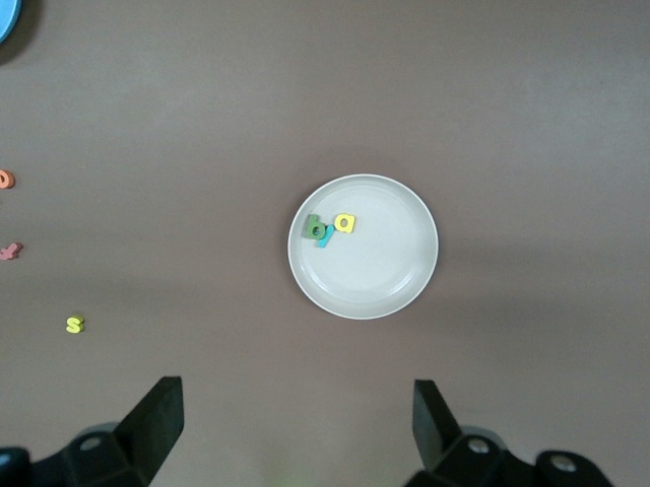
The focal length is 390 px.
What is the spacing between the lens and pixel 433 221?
506 millimetres

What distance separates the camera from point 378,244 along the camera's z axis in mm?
538

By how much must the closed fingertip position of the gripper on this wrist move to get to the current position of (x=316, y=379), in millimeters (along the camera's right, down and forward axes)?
(-6, 144, 428)

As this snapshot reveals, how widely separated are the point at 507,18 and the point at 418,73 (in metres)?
0.122

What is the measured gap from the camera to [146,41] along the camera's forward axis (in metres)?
0.491

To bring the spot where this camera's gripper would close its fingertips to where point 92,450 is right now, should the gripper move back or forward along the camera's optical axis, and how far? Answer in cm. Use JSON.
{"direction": "back", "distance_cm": 6.2}

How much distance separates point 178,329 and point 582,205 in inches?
23.32

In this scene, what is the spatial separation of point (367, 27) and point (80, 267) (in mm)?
510

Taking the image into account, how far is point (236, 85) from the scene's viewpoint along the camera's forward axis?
0.500 m

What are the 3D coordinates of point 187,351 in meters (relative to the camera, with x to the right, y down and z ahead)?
(-0.210, 0.160, 0.587)

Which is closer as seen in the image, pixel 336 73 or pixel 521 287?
pixel 336 73

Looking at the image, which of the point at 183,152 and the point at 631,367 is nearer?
the point at 183,152

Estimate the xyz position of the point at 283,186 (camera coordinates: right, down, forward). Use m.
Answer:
(-0.059, -0.079, 0.528)

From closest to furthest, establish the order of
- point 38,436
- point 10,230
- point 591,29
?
point 591,29, point 10,230, point 38,436

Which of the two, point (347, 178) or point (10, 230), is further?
point (10, 230)

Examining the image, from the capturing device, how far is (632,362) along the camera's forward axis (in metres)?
0.569

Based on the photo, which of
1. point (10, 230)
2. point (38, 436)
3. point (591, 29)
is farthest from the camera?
point (38, 436)

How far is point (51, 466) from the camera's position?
0.103 m

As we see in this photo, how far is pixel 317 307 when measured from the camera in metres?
0.565

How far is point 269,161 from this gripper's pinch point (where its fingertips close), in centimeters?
40.1

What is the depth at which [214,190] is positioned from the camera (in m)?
0.531

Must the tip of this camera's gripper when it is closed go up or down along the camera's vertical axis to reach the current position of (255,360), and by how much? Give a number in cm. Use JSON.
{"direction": "down", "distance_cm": 11.4}

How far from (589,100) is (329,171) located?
0.341 meters

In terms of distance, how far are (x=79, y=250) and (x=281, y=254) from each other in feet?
0.951

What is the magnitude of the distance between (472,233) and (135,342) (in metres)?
0.515

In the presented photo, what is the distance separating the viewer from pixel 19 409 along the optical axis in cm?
61.9

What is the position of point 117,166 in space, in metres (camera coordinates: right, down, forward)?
(-0.284, -0.106, 0.528)
